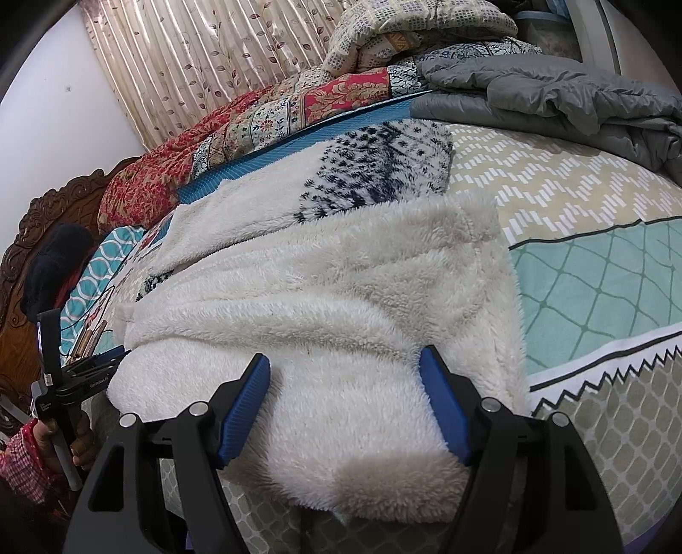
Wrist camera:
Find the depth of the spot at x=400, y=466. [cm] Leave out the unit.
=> 7.6
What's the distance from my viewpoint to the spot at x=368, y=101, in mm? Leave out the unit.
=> 528
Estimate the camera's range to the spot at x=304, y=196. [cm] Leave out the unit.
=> 18.6
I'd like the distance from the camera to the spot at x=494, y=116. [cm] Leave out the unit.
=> 22.2
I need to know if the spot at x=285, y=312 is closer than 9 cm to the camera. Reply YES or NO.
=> NO.
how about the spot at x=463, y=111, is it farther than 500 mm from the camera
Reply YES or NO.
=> NO.
